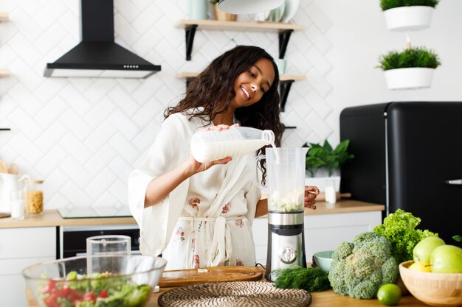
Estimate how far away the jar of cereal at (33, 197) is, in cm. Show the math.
Endpoints: (34, 180), (34, 214)
True size ≈ 19.2 cm
Size in pixels = 214 - 180 = 34 px
Focal length ≈ 620 px
Depth = focal length · true size / size in pixels = 620 · 19.2 / 34 = 350.1 cm
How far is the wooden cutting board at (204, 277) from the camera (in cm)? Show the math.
Endpoints: (159, 279), (264, 271)
True size ≈ 31.1 cm
Size in pixels = √((264 - 159)² + (279 - 271)²) = 105 px
Depth = focal length · true size / size in pixels = 620 · 31.1 / 105 = 183.6 cm
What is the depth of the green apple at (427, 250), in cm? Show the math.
Endpoints: (437, 236), (415, 261)
True size ≈ 8.1 cm
Size in pixels = √((437 - 415)² + (261 - 236)²) = 33 px
Depth = focal length · true size / size in pixels = 620 · 8.1 / 33 = 152.2 cm
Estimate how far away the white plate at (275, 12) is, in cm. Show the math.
Endpoints: (284, 2), (276, 22)
True size ≈ 13.5 cm
Size in pixels = √((284 - 276)² + (22 - 2)²) = 22 px
Depth = focal length · true size / size in pixels = 620 · 13.5 / 22 = 380.5 cm
